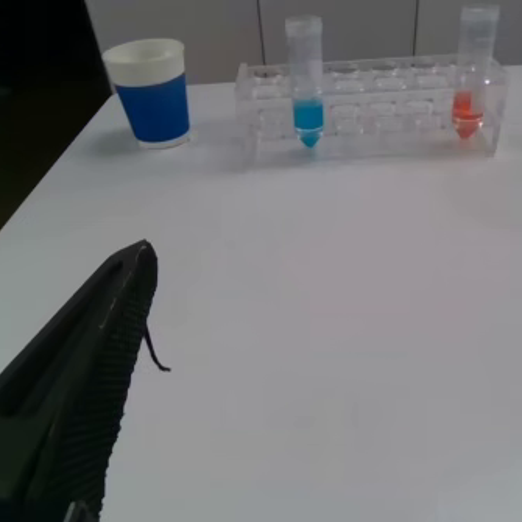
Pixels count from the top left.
If the blue-pigment test tube at 304,25 tows the cup at 145,63 behind it, which way is the pair heading in the image, left or right? Format: JSON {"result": "right"}
If the blue-pigment test tube at 304,25 were shoved sideways into the cup at 145,63, which side of the blue-pigment test tube at 304,25 would take the hit, left or right, as the camera sees it? Format: JSON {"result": "left"}
